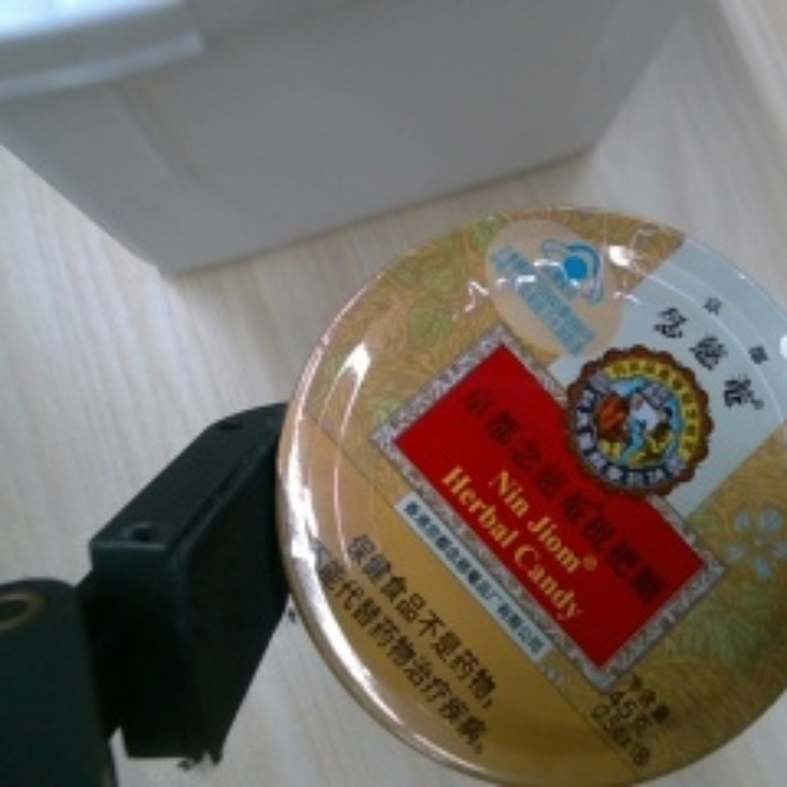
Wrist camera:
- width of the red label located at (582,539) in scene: 13 mm
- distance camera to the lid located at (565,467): 78 mm
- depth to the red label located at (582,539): 78 mm
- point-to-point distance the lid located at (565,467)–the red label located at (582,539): 8 mm
